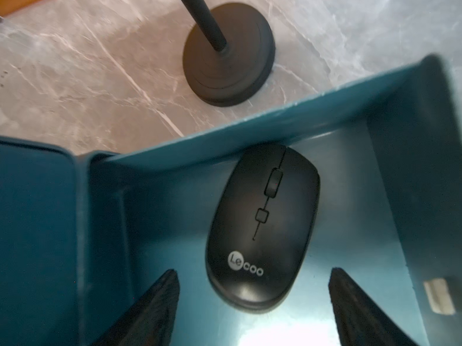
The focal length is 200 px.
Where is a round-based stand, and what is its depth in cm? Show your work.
Location: (227, 74)
Edge pixels: (192, 90), (265, 20)
Size in pixels = √((265 − 192)² + (90 − 20)²) = 101 px
Physical size ≈ 11.1 cm
Depth = focal length × physical size ÷ size in pixels = 200 × 11.1 ÷ 101 = 22.0 cm
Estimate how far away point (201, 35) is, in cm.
23.5
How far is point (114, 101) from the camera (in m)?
0.288
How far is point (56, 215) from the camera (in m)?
0.076
